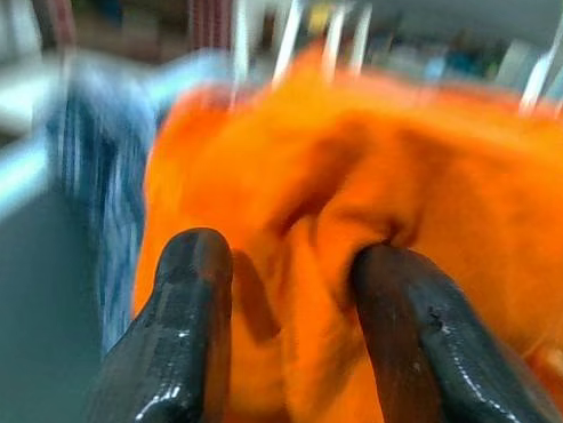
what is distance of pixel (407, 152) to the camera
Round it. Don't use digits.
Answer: ten centimetres
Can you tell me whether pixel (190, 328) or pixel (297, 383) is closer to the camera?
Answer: pixel (190, 328)
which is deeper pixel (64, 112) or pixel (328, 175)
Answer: pixel (64, 112)
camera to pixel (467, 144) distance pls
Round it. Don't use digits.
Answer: ten centimetres
